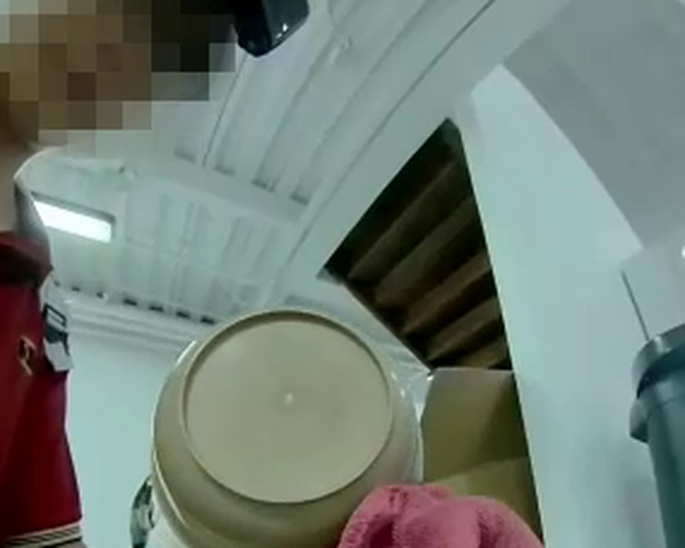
- Depth ordering question: the spot at pixel <330, 301> in front of the spot at pixel <342, 219> relative to the camera? Return a boolean.
- false
- How far does the camera sit from the spot at pixel <280, 85>?
- 190 cm
- How far back from the lens is the spot at pixel <402, 546>?
- 9 cm
- Find which of the spot at pixel <311, 183> and the spot at pixel <388, 145> lies farther from the camera.
- the spot at pixel <311, 183>
- How far away does the spot at pixel <534, 513> sit from the point where this was shot?
- 71 cm
- Checking: how far is the spot at pixel <534, 513> from the spot at pixel <311, 183>?
- 215 cm
